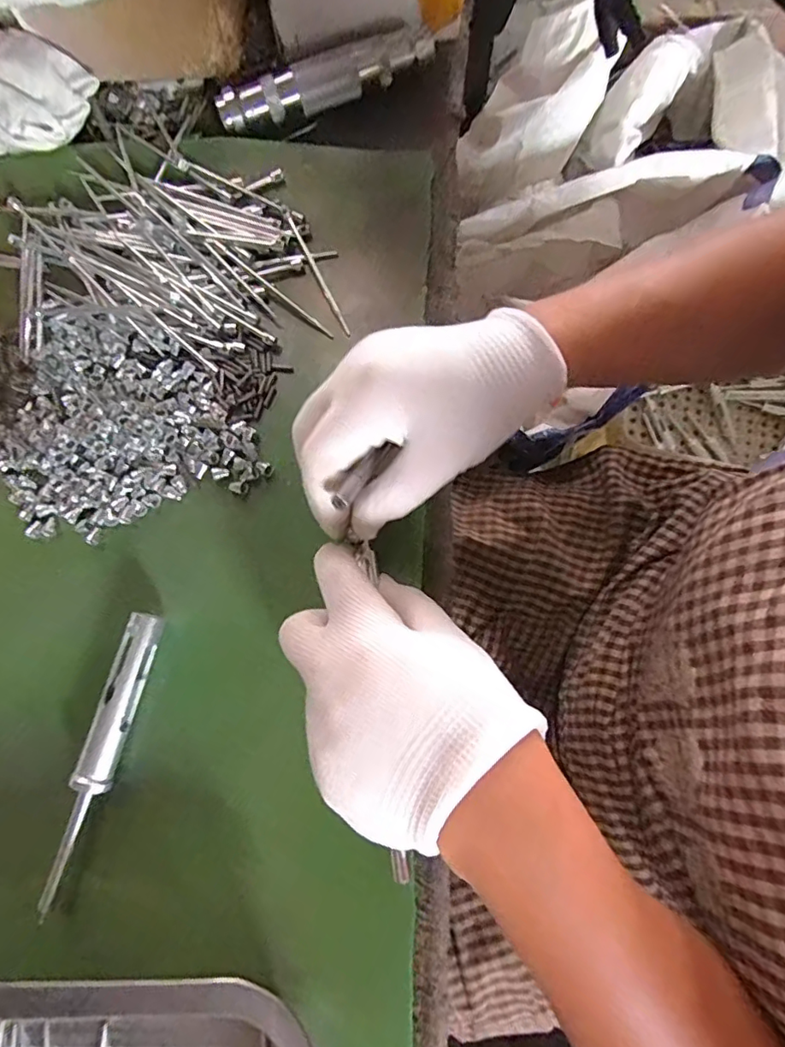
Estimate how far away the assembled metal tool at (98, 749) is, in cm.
26.9
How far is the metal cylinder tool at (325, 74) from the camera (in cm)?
34.3
